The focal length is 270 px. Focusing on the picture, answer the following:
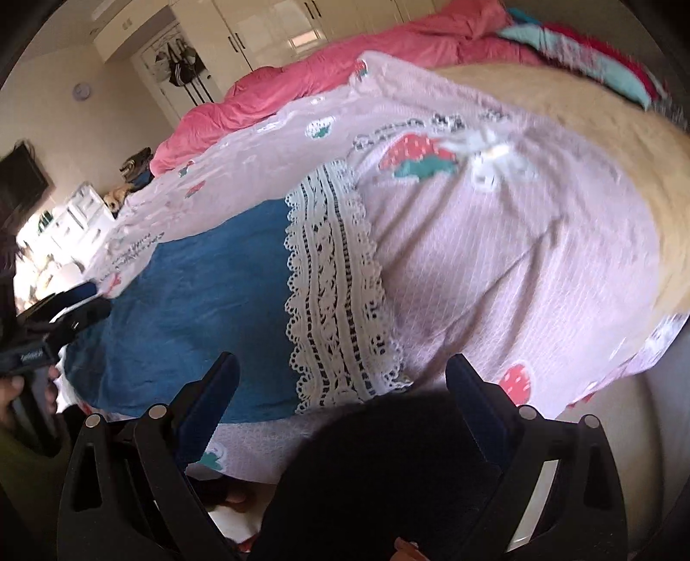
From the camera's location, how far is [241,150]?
525 mm

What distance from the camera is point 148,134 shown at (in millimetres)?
2033

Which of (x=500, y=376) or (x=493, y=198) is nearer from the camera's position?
(x=500, y=376)

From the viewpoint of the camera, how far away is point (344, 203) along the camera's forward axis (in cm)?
20.0

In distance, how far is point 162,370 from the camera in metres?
0.186

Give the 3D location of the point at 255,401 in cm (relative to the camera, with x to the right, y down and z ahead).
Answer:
(-5.5, 7.4, 15.0)

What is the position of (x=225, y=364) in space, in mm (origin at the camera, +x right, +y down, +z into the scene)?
(-46, 32, 94)

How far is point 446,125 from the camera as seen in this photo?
280 millimetres

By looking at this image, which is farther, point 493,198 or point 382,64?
point 382,64

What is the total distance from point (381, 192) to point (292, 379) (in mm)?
157

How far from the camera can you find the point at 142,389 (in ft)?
0.609

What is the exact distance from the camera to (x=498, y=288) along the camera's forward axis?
134mm

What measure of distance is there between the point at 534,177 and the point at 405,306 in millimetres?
160

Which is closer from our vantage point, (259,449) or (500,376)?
(500,376)

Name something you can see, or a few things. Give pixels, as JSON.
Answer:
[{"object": "white lace strip", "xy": [337, 302]}]

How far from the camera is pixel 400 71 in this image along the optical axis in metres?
0.384

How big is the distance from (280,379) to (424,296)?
0.323 ft

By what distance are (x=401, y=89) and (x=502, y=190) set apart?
1.214 ft
